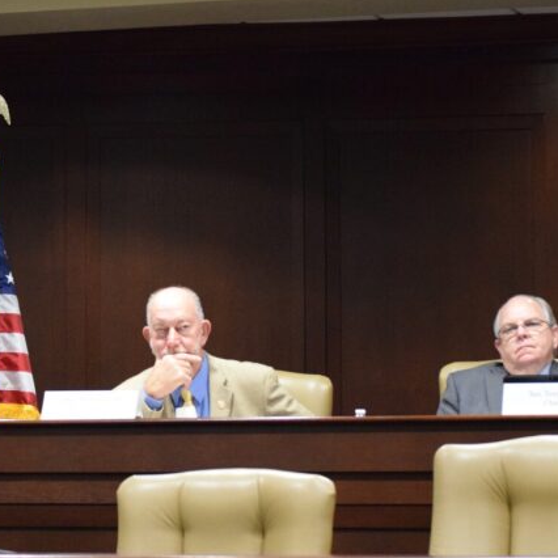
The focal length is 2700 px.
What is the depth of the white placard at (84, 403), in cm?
921.8
